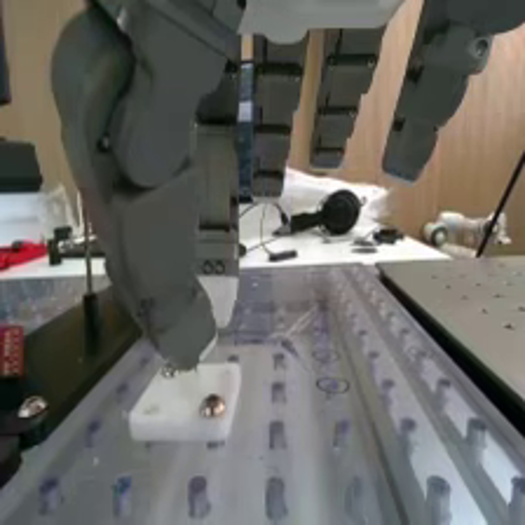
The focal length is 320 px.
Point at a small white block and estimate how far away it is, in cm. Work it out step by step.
Location: (167, 408)
Edge pixels: (136, 404), (234, 401)
Apparent span = √((234 − 136)² + (404 − 401)²) = 98 px
True span ≈ 4.0 cm
Distance = focal length × true span ÷ apparent span = 320 × 4.0 ÷ 98 = 13.1 cm
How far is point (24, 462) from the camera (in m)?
0.114
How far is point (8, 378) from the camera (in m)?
0.141
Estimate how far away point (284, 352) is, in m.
0.178
